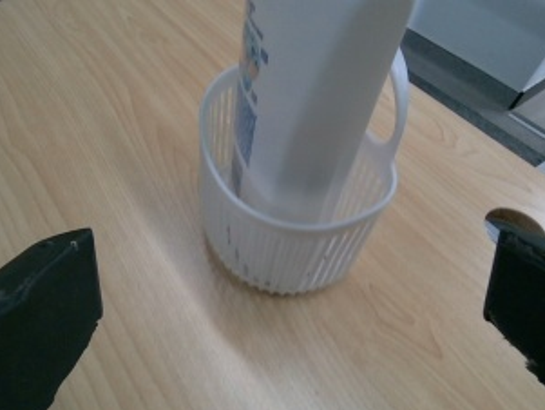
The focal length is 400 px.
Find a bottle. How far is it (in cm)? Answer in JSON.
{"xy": [319, 42], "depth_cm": 14.6}
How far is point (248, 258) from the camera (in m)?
0.240
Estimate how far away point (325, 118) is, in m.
0.170
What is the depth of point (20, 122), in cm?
34.1
